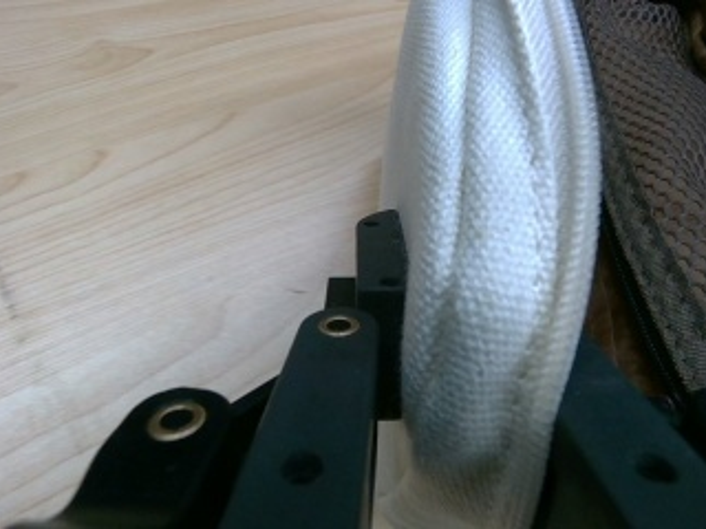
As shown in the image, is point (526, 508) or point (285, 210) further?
point (285, 210)

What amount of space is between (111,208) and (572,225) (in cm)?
20.0

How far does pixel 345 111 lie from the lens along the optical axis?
268mm

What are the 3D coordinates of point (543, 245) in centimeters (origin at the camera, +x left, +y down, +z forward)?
(-2.8, -0.3, 6.8)

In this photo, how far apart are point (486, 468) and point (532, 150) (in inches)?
1.93

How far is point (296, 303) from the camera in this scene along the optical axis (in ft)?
0.667

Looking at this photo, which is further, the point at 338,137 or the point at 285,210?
the point at 338,137

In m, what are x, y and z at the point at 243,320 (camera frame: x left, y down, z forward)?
(0.044, 0.023, 0.196)

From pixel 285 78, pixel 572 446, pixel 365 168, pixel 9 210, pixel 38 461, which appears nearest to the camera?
pixel 572 446

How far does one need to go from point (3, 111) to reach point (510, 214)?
0.834 ft

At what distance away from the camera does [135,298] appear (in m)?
0.193

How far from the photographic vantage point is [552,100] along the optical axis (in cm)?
7.1

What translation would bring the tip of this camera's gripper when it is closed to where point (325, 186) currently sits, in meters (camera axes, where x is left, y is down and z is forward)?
(0.029, -0.041, 0.127)

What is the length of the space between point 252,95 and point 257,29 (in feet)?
0.193

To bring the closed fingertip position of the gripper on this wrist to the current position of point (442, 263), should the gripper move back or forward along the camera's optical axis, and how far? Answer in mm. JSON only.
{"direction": "back", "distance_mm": 38}

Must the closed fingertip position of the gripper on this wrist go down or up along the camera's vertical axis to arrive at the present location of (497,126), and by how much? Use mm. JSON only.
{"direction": "up", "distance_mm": 23}

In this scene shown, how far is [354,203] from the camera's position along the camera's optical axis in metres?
0.236

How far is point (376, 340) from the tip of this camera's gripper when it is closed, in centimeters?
3.8

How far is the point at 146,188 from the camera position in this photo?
221mm

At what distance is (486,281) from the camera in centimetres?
6.9

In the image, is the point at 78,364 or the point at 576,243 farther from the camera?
the point at 78,364

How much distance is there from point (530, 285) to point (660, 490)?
29 mm

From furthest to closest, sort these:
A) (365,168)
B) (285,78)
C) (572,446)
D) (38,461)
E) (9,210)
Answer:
(285,78), (365,168), (9,210), (38,461), (572,446)

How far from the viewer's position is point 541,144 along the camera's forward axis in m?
0.070

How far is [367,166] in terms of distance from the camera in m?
0.249

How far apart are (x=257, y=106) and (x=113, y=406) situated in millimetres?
164

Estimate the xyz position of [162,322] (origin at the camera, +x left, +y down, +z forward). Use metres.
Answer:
(0.074, 0.023, 0.190)
